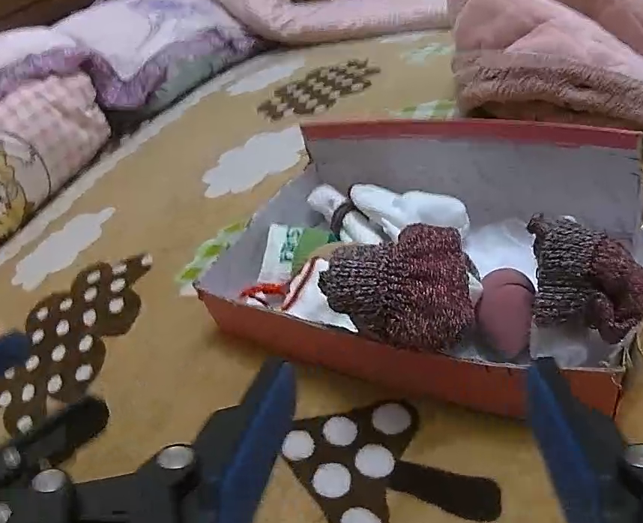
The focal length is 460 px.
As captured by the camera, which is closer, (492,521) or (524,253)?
(492,521)

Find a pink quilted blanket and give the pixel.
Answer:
(638, 43)

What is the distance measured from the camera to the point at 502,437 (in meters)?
0.209

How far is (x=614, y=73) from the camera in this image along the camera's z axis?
32.6 cm

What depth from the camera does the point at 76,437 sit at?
0.151 meters

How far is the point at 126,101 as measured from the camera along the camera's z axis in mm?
935

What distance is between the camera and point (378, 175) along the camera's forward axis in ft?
1.232

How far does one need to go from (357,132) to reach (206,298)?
0.567 feet

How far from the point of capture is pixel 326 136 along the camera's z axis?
37.8 cm

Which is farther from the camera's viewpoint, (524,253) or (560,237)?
(524,253)

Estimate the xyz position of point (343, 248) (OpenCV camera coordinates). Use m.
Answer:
(0.010, -0.006, 0.214)

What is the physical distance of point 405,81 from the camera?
0.686 meters

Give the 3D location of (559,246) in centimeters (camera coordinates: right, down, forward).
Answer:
(11.3, -0.7, 19.9)

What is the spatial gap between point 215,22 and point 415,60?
2.132 feet

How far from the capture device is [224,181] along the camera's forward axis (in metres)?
0.591

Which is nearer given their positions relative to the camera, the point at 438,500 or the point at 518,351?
the point at 438,500

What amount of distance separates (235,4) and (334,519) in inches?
51.83

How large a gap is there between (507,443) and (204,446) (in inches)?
6.91
